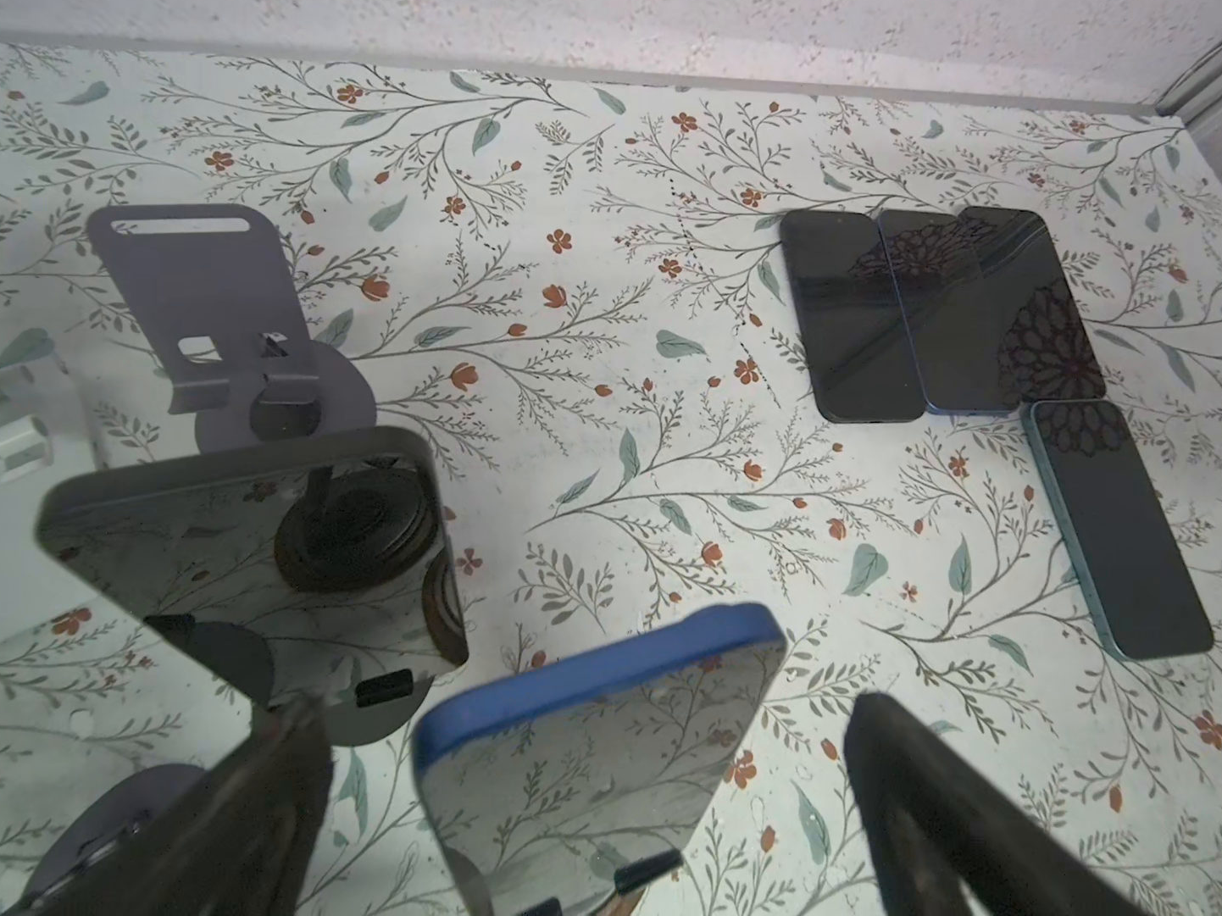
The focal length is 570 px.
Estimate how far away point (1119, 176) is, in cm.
47.5
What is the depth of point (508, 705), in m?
0.096
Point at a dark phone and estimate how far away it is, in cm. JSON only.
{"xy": [992, 313], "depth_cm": 38.1}
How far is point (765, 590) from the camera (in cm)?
29.9
